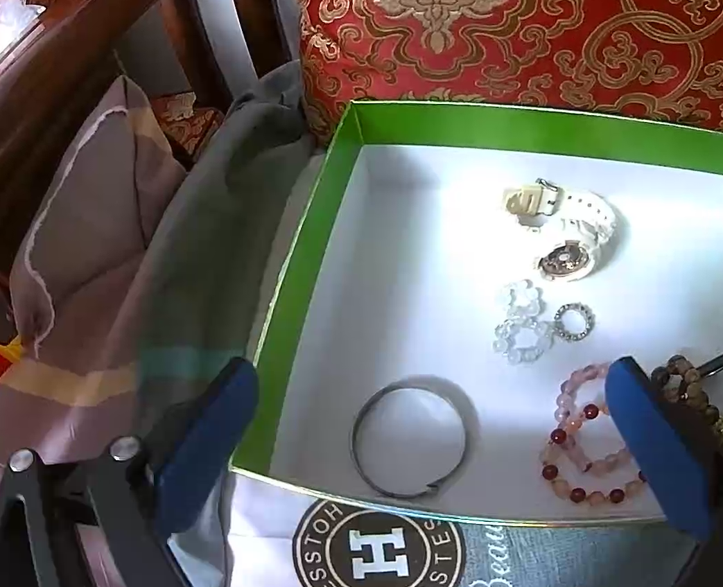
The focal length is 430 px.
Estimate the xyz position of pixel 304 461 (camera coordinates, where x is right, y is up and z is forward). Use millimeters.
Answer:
(-31, -87, 208)

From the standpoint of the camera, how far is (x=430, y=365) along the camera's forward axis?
222 millimetres

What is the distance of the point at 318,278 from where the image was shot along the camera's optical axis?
0.710 feet

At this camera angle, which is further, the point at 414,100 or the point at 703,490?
the point at 414,100

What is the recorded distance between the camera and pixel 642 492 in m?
0.161

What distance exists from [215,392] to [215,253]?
0.147m

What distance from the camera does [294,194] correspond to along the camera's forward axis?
0.941 feet

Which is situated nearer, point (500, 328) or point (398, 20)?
point (398, 20)

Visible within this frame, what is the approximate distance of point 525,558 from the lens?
0.543 feet

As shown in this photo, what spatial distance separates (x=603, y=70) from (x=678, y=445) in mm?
181

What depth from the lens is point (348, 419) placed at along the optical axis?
0.216 metres

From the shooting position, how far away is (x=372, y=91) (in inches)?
8.80

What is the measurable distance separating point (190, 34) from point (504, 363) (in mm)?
397

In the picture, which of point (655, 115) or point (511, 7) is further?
point (655, 115)

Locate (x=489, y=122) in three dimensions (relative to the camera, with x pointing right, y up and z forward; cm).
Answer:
(7.0, 9.5, 21.6)

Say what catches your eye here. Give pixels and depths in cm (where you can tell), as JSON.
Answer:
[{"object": "black watch", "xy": [717, 388], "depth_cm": 17.0}, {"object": "clear bead bracelet", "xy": [520, 324]}, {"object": "metal bangle", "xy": [407, 437]}, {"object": "cloth", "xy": [381, 554], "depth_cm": 18.0}, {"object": "green box", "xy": [541, 127], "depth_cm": 20.8}, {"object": "white watch", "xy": [569, 231], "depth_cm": 19.6}]

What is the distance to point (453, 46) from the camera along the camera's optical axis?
0.177 m

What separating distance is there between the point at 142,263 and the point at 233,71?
30.2 centimetres
